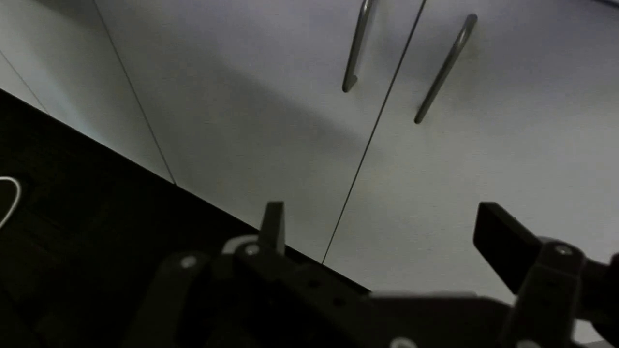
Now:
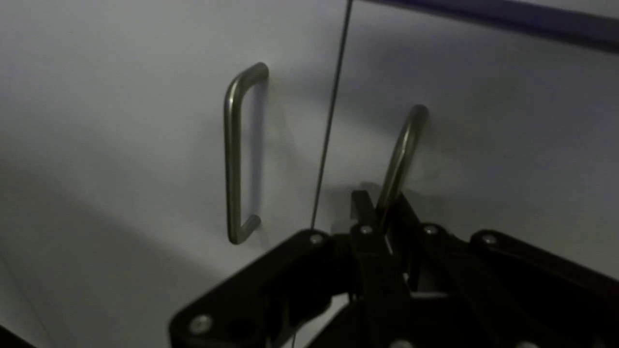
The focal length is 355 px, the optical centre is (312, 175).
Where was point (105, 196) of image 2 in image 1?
[239, 58]
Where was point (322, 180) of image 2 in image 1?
[405, 53]
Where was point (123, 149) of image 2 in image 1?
[261, 24]
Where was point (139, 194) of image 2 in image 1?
[267, 57]
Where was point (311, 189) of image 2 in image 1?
[394, 58]
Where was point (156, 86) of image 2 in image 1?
out of view
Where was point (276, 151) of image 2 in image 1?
[375, 32]
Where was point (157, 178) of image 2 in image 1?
[284, 46]
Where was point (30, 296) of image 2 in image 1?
[155, 131]
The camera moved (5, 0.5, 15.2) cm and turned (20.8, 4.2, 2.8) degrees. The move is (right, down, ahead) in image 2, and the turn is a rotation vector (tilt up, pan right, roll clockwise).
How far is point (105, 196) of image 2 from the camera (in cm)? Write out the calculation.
Match in image 1: (239, 58)
Lens distortion: small
Without the rotation = (239, 58) rotated by (-20.8, -4.2, -2.8) degrees = (213, 194)
Disparity in x = 213 - 105 = 108 px
Pixels from centre = 213 - 312 = -99 px
Depth = (focal length · move right - pixels from centre · move ahead) / disparity = (355 · 5 - (-99) · 15.2) / 108 = (1775 - (-1504.8)) / 108 = 3279.8 / 108 = 30.4 cm
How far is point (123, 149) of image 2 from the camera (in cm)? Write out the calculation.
Match in image 1: (261, 24)
Lens distortion: small
Without the rotation = (261, 24) rotated by (-20.8, -4.2, -2.8) degrees = (235, 163)
Disparity in x = 235 - 123 = 112 px
Pixels from centre = 235 - 312 = -77 px
Depth = (focal length · move right - pixels from centre · move ahead) / disparity = (355 · 5 - (-77) · 15.2) / 112 = (1775 - (-1170.4)) / 112 = 2945.4 / 112 = 26.3 cm
